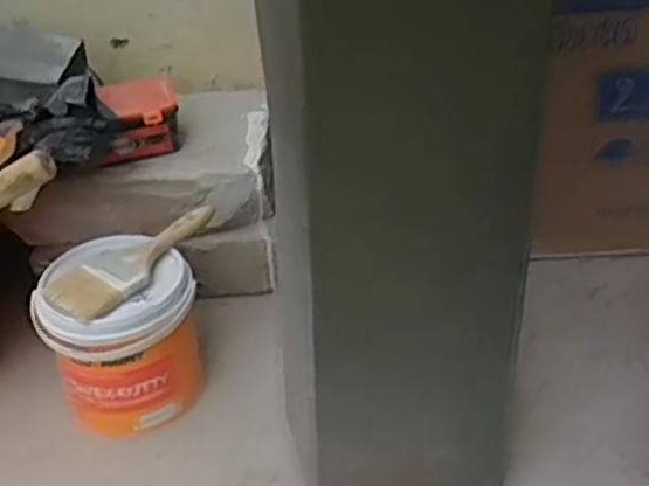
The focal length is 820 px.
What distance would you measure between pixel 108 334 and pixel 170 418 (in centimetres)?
14.9

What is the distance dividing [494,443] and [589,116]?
0.472 meters

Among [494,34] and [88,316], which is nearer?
[494,34]

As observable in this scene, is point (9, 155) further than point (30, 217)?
No

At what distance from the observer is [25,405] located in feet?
3.101

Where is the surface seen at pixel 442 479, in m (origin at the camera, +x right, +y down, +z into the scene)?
(0.116, 0.233, 0.806)

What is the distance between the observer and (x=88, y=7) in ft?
3.662

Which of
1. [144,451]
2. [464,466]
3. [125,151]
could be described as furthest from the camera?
[125,151]

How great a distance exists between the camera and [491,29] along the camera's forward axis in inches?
22.47

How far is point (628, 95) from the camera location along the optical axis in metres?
1.064

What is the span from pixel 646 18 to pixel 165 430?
0.761 metres

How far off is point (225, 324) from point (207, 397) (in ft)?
0.397

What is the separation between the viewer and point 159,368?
34.44 inches

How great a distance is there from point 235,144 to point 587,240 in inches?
19.69

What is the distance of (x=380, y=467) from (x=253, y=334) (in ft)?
1.017

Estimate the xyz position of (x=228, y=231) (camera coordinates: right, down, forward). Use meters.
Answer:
(-0.120, -0.014, 1.035)

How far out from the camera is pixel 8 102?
95.7 centimetres

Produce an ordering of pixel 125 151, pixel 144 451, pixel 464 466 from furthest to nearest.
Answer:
1. pixel 125 151
2. pixel 144 451
3. pixel 464 466

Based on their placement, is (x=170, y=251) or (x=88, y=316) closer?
(x=88, y=316)

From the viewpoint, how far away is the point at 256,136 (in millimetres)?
1027

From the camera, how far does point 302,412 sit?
2.854ft

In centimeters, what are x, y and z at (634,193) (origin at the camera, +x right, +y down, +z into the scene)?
(42.2, -6.8, 110.6)

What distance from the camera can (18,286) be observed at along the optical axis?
1043 mm
